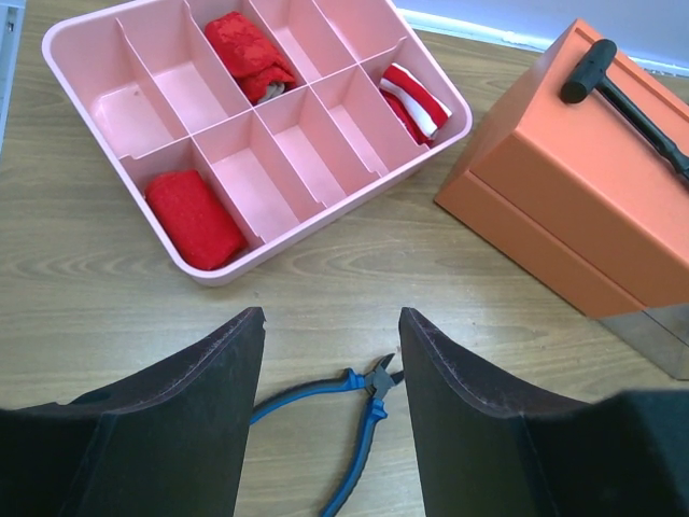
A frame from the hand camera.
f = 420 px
Operator: In the approach direction, what's the distance between the fingertips and the orange box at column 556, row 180? Use a full sentence.
Robot: The approach-axis offset between the TCP and the orange box is 199 mm.
Operator: Does the end effector need a leftward or rightward shift to align with the orange box? Use a full sentence.
Robot: To grasp the orange box, the jaws have to slide right.
Operator: Can you see if the hammer is left of the fingertips? Write 1 for yes and 0 for no.
Robot: 0
Operator: how far do the fingers have to go forward to get to the hammer
Use a full sentence.
Robot: The hammer lies ahead of the gripper tips, along the gripper axis, by 258 mm.
Operator: Relative to the hand, does the pink tray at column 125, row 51 fall on the left or right? Use a full sentence.
Robot: Relative to the end effector, the pink tray falls on the left.
Operator: How far is the pink tray in front of your fingers, counting only the gripper's forward direction? Use a full sentence.
Robot: The along-axis distance from the fingertips to the pink tray works out to 302 mm.
Operator: from the fingertips, is the blue pliers under 400 mm away
Write 1 for yes and 0 for no.
Robot: 1
